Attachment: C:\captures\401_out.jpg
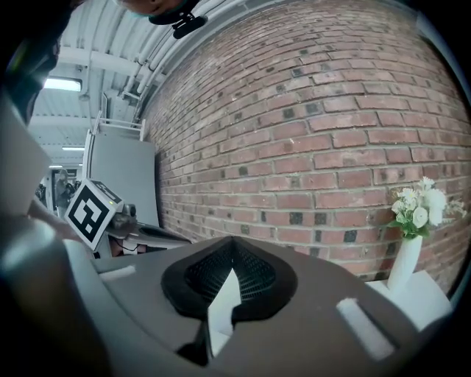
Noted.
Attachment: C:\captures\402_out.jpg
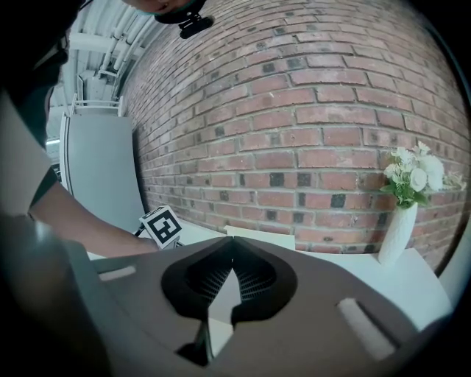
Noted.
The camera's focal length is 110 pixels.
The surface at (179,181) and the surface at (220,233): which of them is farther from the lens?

surface at (179,181)

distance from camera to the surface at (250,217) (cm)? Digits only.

38

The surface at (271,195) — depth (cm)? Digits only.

33

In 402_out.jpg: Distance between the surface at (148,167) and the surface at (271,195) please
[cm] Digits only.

84

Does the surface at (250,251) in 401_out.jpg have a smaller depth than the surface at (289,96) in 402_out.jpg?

Yep

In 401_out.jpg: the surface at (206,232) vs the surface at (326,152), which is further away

surface at (206,232)

